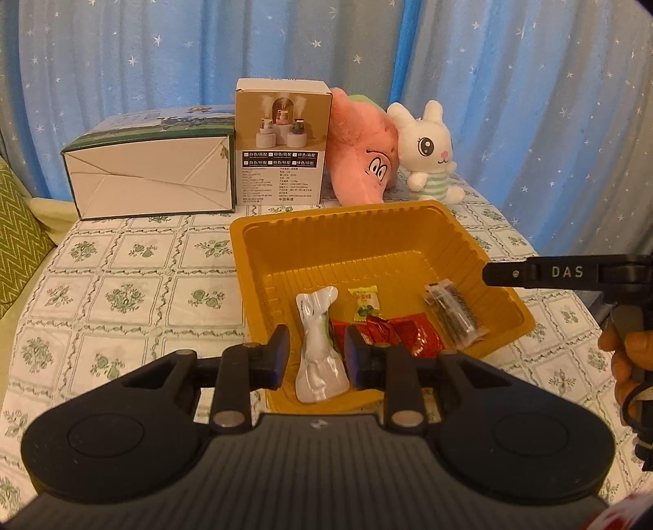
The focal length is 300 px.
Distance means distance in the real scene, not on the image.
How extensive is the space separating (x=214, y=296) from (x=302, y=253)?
0.111 meters

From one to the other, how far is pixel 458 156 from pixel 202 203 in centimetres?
63.9

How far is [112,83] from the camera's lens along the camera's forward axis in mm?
587

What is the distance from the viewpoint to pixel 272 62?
589mm

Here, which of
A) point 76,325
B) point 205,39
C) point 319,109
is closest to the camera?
point 76,325

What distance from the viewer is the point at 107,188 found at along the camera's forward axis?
1.219 ft

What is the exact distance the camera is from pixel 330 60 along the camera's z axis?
567mm

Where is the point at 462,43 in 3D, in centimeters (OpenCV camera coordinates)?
(30.7, -45.8, 47.7)

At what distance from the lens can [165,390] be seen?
67mm

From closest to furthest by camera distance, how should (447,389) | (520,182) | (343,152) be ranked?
(447,389)
(343,152)
(520,182)

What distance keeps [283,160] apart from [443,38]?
1.473 ft

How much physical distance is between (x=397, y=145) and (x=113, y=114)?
76.7cm

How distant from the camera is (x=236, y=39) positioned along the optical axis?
0.567 metres

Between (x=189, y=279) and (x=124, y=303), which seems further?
(x=189, y=279)

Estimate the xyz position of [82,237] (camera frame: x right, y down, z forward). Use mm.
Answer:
(-360, -31, 362)

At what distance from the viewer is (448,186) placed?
1.620 ft

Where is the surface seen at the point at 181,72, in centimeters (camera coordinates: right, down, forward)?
(-33.5, -45.4, 59.1)

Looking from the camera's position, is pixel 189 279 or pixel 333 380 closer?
pixel 333 380

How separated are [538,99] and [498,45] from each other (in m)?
0.185

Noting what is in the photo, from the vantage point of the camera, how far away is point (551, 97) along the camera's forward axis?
21.54 inches

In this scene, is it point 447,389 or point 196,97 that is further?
point 196,97

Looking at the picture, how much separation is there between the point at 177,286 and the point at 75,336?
14.0 centimetres

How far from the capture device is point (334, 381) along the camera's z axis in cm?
23.1
